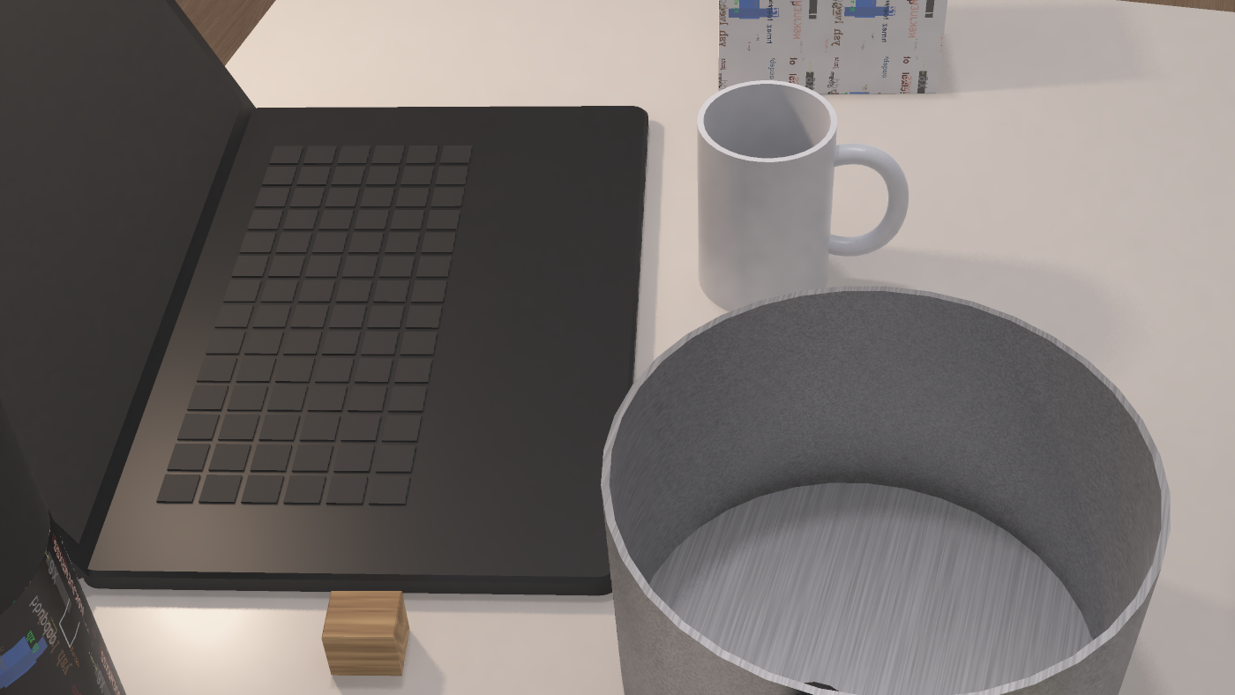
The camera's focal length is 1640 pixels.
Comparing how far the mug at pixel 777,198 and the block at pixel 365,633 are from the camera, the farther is the mug.
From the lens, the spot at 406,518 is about 716 mm away.
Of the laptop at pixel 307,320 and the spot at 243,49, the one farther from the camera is the spot at 243,49.
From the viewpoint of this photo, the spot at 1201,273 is 829 mm away.
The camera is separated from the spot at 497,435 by 750 mm.
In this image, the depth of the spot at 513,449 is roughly 743 mm.
